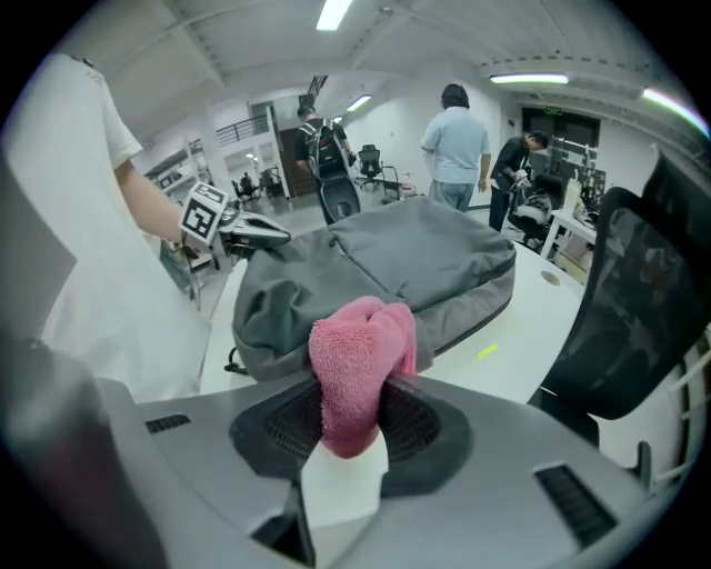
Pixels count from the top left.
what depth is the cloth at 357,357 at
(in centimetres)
Its depth is about 7.1 centimetres.
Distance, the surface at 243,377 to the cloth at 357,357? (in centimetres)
That's roughly 23.1 centimetres.
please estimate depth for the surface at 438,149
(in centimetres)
That's 107.1 centimetres.
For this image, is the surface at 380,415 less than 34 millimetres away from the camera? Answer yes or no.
no
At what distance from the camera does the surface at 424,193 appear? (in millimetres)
The camera is 3006 millimetres from the surface at 424,193.
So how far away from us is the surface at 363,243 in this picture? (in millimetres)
299 millimetres, roughly.
